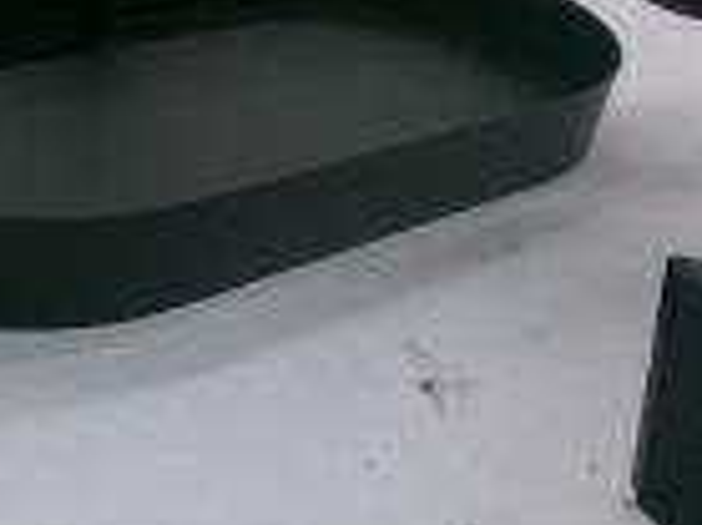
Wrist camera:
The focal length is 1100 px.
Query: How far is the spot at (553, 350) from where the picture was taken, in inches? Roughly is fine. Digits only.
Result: 11
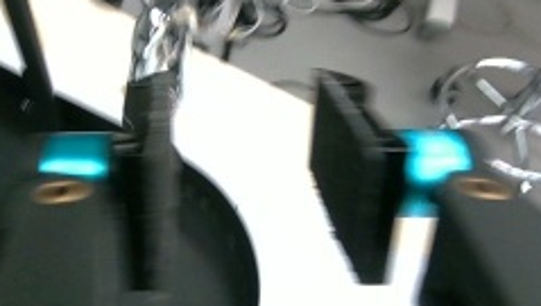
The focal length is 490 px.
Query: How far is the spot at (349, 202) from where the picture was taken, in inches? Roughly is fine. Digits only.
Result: 4
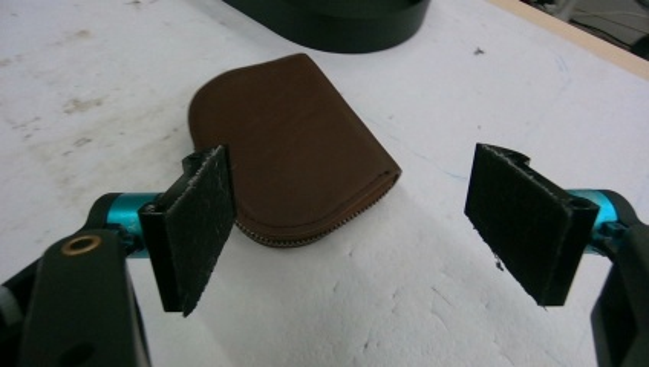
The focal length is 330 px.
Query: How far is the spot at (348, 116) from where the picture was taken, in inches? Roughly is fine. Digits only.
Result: 7
